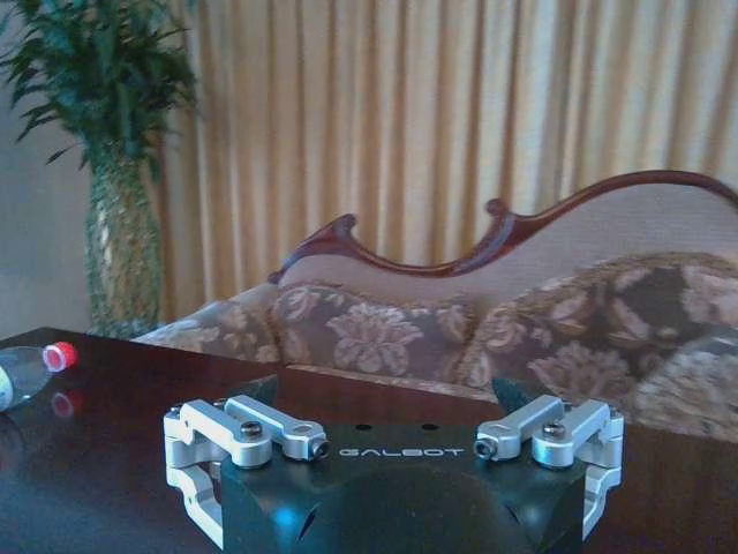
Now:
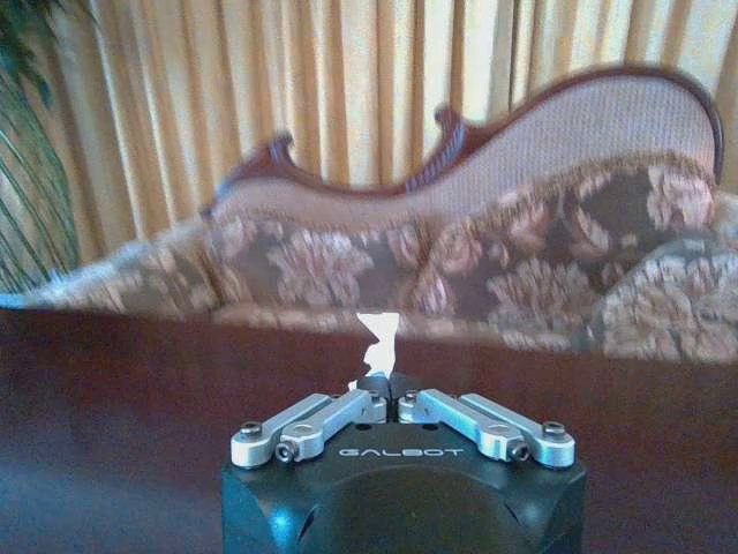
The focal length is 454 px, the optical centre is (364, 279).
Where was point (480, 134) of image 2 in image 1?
[527, 225]
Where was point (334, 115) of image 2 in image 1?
[394, 200]
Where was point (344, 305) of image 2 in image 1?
[393, 373]
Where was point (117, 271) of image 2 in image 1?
[197, 324]
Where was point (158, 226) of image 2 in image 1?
[226, 288]
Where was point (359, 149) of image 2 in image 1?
[414, 231]
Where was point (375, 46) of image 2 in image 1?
[434, 143]
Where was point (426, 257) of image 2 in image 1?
[471, 335]
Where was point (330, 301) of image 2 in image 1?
[381, 369]
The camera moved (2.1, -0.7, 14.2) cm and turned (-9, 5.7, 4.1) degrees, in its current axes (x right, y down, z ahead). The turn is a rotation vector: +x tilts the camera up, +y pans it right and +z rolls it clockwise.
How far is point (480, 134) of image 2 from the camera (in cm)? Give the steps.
In image 1: (527, 225)
Lens distortion: small
Without the rotation = (527, 225) rotated by (9, -5.7, -4.1) degrees = (475, 143)
Disparity in y = 143 - 134 = 9 px, too small to triangulate
Depth ~ 143.4 cm
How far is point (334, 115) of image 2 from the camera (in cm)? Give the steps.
In image 1: (394, 200)
Lens distortion: small
Without the rotation = (394, 200) rotated by (9, -5.7, -4.1) degrees = (340, 124)
Disparity in y = 124 - 115 = 9 px, too small to triangulate
Depth ~ 200.8 cm
